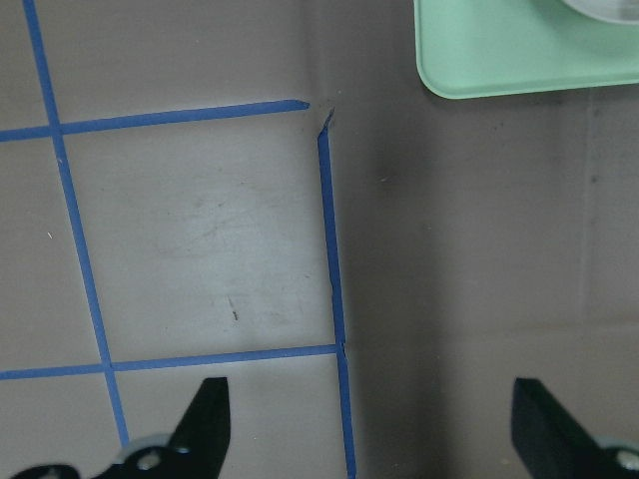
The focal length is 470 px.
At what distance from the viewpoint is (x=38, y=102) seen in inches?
16.26

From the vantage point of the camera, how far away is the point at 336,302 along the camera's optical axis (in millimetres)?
461

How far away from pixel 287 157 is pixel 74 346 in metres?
0.292

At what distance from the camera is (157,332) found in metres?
0.470

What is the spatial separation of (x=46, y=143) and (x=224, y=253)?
0.616ft

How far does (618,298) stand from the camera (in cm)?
46.1

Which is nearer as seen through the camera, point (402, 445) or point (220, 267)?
point (220, 267)

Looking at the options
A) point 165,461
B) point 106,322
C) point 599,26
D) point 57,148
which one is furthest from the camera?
point 106,322

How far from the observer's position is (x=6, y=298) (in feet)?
1.513

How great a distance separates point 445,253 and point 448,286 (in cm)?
3.4

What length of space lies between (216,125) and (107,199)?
0.125 m

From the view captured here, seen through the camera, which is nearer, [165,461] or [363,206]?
[165,461]

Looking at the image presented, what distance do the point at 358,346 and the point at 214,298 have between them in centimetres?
15.3

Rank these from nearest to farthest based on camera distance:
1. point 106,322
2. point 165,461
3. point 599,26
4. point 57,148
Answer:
1. point 165,461
2. point 599,26
3. point 57,148
4. point 106,322

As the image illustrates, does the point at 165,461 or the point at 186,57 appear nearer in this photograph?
the point at 165,461

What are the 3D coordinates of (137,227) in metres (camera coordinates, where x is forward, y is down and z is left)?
(0.442, -0.011, 0.180)

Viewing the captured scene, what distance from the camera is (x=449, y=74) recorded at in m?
0.406

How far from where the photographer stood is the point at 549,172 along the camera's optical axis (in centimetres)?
42.9

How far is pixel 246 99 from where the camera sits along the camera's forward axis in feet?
1.353

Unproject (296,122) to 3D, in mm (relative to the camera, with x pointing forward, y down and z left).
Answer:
(417, -104, 28)

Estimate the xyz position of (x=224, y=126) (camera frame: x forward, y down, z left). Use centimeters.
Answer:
(41.8, -10.1, 9.3)

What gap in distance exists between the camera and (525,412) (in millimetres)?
122

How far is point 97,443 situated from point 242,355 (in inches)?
7.63
